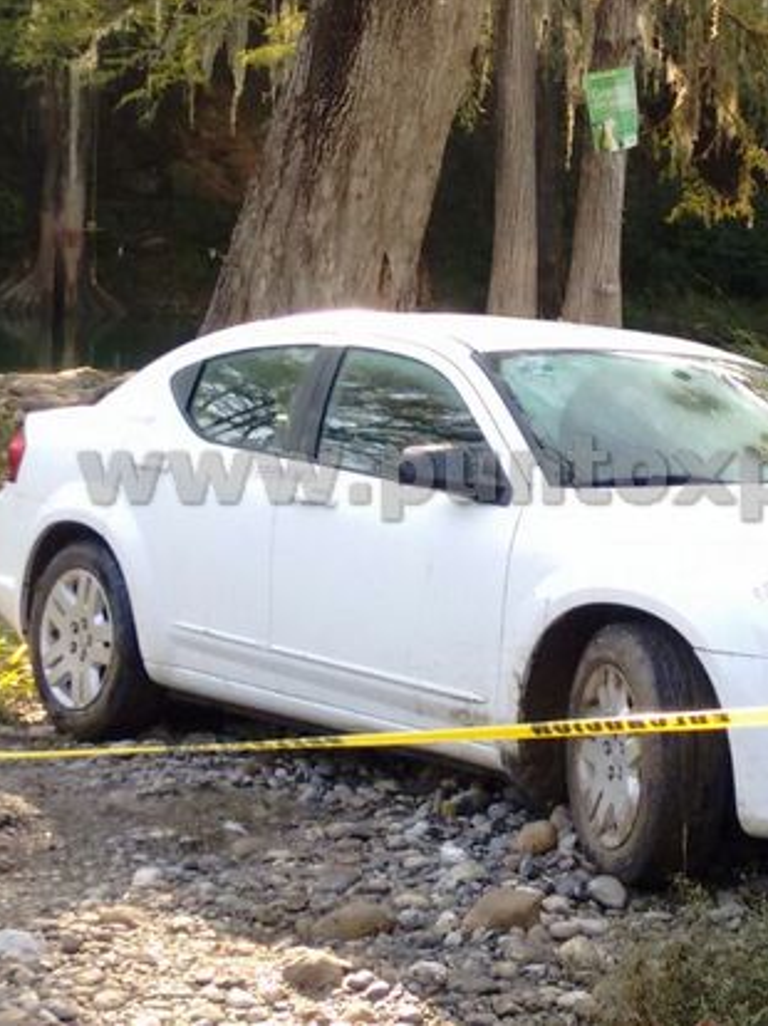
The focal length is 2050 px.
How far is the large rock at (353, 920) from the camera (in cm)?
504.3
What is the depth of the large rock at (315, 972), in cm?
463.3
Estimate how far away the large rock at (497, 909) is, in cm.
507.0
